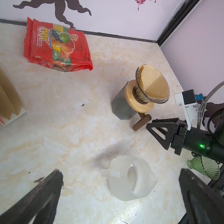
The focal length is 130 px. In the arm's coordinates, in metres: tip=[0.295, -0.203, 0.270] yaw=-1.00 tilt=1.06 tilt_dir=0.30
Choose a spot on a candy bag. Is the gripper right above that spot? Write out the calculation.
Candy bag: at (57, 48)
Going straight down, the gripper lands at: (71, 183)
Error right in the image ≈ -0.108 m
Error up in the image ≈ 0.325 m
Image right, in the arm's axes = (cos(yaw), sin(yaw)) = (cos(-1.00), sin(-1.00)) = (0.540, -0.841)
Image up, in the arm's axes = (-sin(yaw), cos(yaw)) = (0.841, 0.540)
Move = error right * image right + error up * image up = -0.108 * (0.540, -0.841) + 0.325 * (0.841, 0.540) = (0.215, 0.266) m
Goal = tip + move = (0.295, -0.203) + (0.215, 0.266) = (0.510, 0.063) m
Length of the move = sqrt(0.215^2 + 0.266^2) = 0.342 m
Lined up (within 0.02 m)? 0.342 >= 0.02, so no
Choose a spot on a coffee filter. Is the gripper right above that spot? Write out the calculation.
Coffee filter: at (152, 83)
Going straight down, the gripper lands at: (71, 183)
Error right in the image ≈ 0.162 m
Error up in the image ≈ 0.234 m
Image right, in the arm's axes = (cos(yaw), sin(yaw)) = (cos(-1.00), sin(-1.00)) = (0.540, -0.841)
Image up, in the arm's axes = (-sin(yaw), cos(yaw)) = (0.841, 0.540)
Move = error right * image right + error up * image up = 0.162 * (0.540, -0.841) + 0.234 * (0.841, 0.540) = (0.284, -0.010) m
Goal = tip + move = (0.295, -0.203) + (0.284, -0.010) = (0.579, -0.213) m
Length of the move = sqrt(0.284^2 + (-0.010)^2) = 0.284 m
Lined up (within 0.02 m)? 0.284 >= 0.02, so no
